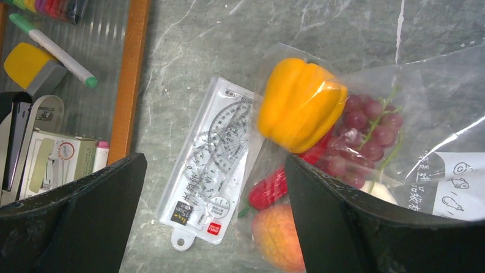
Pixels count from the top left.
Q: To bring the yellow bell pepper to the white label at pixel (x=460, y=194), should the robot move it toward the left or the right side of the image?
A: right
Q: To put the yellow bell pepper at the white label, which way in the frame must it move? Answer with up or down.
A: down
